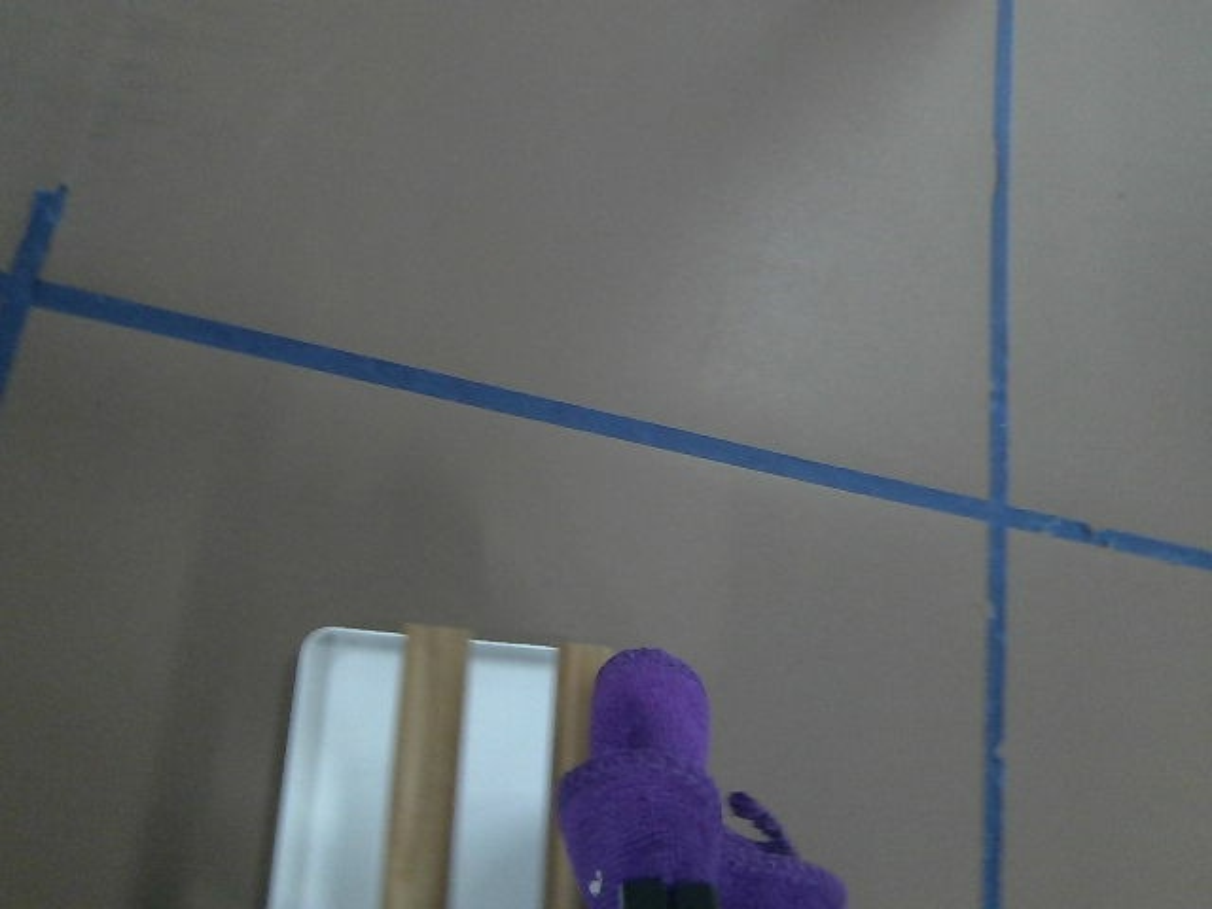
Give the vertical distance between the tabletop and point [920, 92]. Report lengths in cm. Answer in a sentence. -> Its height is 0.0 cm.
